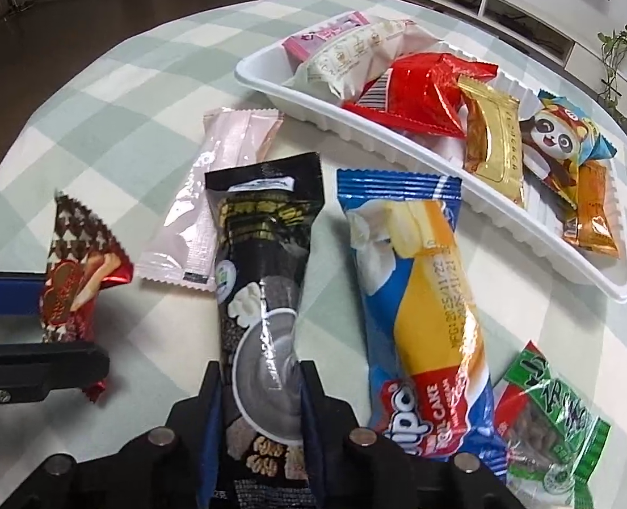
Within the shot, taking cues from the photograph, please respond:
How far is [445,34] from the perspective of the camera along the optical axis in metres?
0.351

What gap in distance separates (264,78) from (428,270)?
0.548 feet

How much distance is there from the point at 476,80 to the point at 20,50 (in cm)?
297.7

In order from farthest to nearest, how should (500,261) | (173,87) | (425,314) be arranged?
(173,87), (500,261), (425,314)

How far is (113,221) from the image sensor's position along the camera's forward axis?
0.158 metres

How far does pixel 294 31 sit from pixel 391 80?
0.181 m

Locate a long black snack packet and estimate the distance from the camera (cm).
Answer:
[264, 259], 11.6 cm

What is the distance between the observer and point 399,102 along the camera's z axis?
186 mm

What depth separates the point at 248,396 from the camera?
9.6cm

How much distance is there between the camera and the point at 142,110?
212 millimetres

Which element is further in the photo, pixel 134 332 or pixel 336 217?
pixel 336 217

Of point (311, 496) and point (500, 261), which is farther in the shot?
point (500, 261)

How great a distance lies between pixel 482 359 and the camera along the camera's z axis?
0.335 feet

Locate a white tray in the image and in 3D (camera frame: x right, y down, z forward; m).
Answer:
(426, 156), at (0.056, -0.048, 0.159)

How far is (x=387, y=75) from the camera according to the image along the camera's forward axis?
18.9 cm

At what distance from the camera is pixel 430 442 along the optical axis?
9.3 cm

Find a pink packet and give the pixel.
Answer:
[192, 204]

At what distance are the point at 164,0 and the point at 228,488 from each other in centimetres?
272.9

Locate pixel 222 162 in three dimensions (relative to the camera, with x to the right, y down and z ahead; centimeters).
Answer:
(-4.2, -4.5, 16.0)

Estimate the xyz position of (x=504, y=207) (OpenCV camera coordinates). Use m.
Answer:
(0.093, -0.024, 0.150)

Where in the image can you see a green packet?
(548, 418)
